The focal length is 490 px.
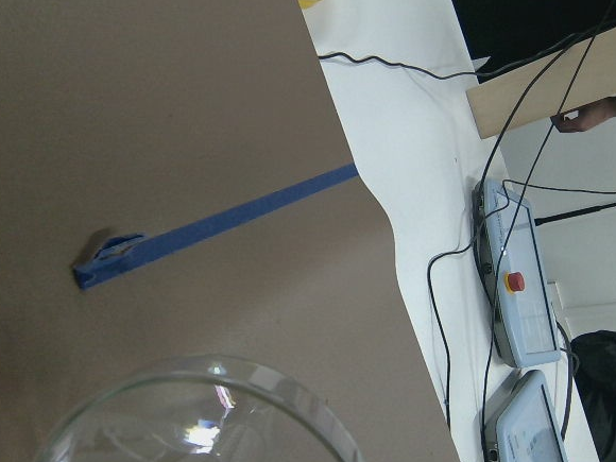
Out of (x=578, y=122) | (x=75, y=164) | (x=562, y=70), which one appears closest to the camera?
(x=75, y=164)

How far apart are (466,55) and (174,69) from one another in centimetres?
81.5

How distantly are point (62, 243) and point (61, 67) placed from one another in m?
0.077

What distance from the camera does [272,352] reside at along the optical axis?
26.3 cm

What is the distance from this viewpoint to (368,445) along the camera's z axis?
30.5cm

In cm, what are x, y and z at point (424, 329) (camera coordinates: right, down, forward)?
(14.2, 12.1, 60.0)

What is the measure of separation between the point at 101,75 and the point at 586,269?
7.646 ft

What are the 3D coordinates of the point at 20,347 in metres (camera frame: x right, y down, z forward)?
(-0.102, 0.042, 0.175)

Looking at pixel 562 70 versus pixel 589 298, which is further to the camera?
pixel 589 298

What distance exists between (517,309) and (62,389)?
2.318ft

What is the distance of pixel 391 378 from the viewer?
0.339 meters

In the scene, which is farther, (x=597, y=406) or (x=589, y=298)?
(x=589, y=298)

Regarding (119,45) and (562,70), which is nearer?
(119,45)

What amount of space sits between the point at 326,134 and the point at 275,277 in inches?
4.72

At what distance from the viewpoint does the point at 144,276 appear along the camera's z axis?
0.712ft

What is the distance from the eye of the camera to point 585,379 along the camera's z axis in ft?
4.607

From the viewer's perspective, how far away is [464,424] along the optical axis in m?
0.624

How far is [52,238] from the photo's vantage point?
0.191m

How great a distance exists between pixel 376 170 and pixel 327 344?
337 mm

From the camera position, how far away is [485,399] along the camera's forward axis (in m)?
0.683

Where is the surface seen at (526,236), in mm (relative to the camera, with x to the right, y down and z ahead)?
(387, 10, 875)

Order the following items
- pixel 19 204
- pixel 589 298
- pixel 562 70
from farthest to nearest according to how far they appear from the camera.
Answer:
pixel 589 298
pixel 562 70
pixel 19 204

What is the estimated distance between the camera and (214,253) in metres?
0.248
